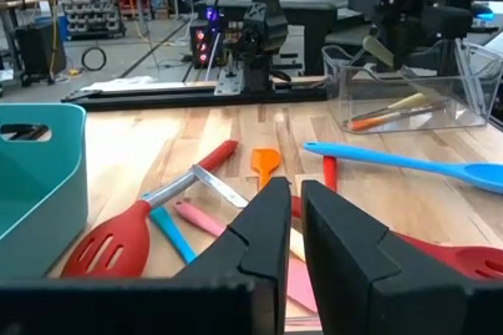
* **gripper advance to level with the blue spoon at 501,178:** 12.6 inches.
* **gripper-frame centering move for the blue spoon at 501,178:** Right 10.7 inches; down 6.4 inches.
